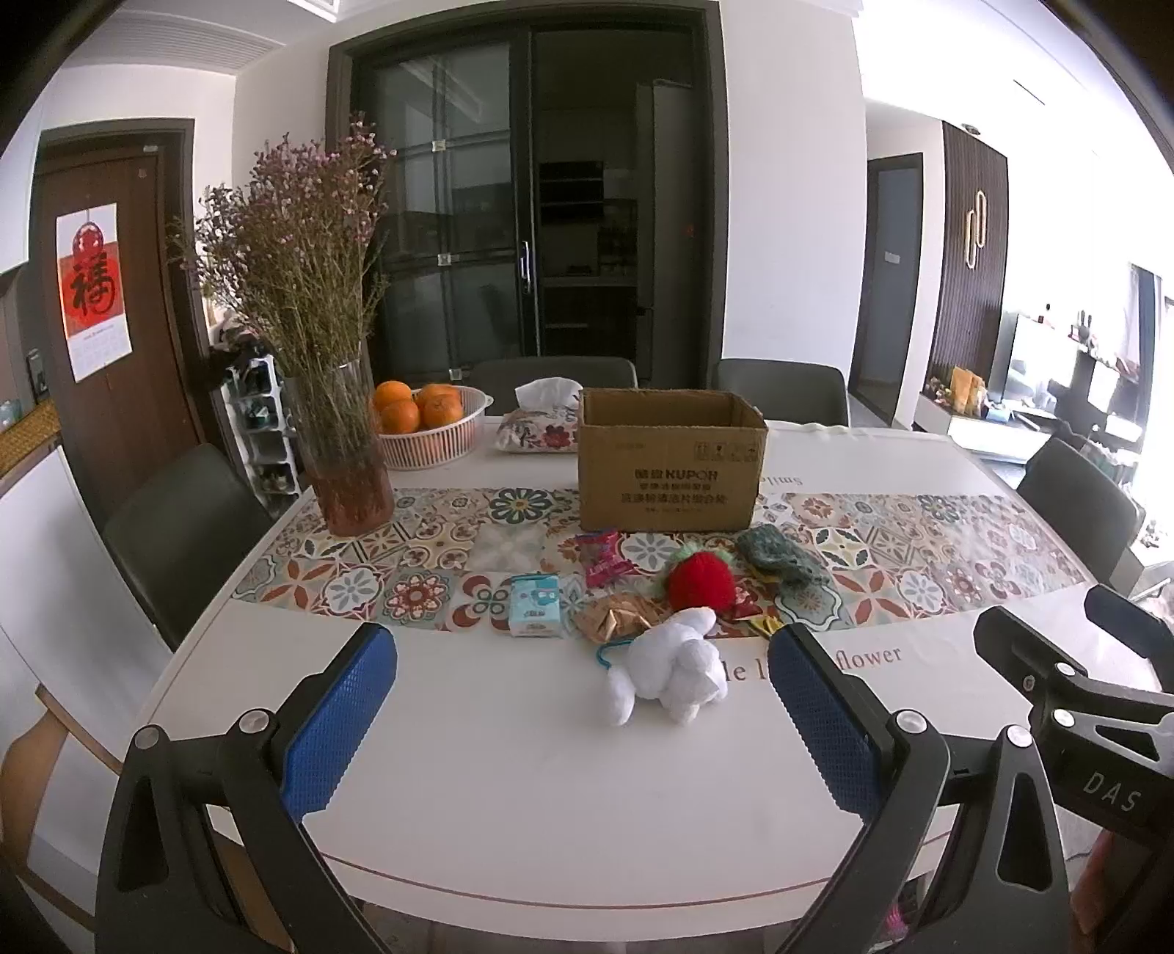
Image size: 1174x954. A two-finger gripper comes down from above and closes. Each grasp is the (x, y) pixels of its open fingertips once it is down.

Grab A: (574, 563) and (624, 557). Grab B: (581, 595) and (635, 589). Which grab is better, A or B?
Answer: A

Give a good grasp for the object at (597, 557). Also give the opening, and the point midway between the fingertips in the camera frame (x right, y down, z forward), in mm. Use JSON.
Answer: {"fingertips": [[563, 559], [635, 553]], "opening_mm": 90, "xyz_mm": [22, 71, 553]}

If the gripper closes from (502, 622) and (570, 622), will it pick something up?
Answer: Yes

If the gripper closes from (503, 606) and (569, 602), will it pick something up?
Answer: Yes

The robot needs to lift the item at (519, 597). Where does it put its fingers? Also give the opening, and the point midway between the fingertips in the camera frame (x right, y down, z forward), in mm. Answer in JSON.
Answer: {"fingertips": [[503, 611], [568, 608]], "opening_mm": 71, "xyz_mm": [-50, 121, 479]}

